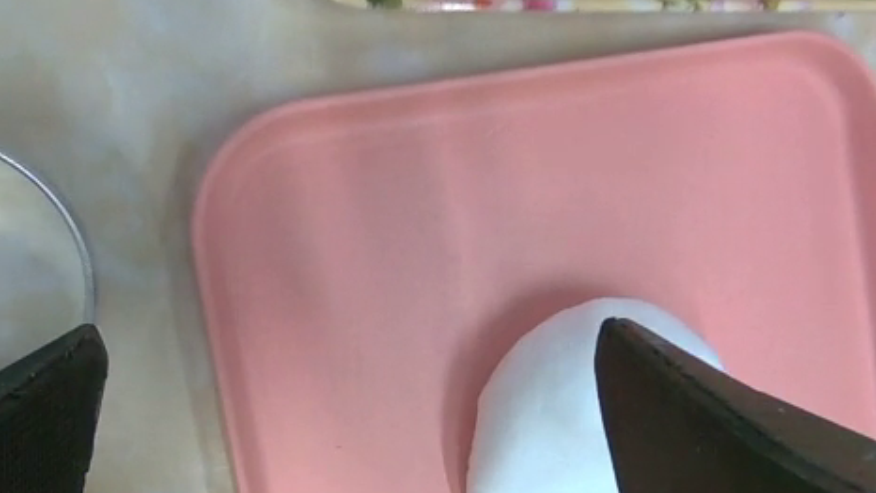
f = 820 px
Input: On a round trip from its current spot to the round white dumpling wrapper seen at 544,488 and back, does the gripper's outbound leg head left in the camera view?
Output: no
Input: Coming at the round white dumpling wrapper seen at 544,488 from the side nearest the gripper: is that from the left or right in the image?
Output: left
